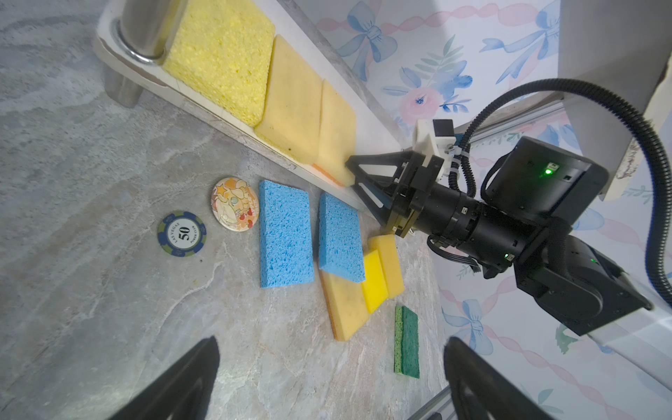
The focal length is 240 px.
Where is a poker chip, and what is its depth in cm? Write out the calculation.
Location: (180, 232)
Edges: (181, 211), (181, 256)
Span in the image = 256 - 211 = 45 px
Physical span ≈ 3.9 cm
Distance from the camera = focal length × physical span / span in the image = 240 × 3.9 / 45 = 20.8 cm
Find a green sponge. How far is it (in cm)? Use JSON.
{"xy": [407, 361], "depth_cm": 44.9}
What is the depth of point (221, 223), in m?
0.245
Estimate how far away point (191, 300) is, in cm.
21.4
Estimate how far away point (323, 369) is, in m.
0.314
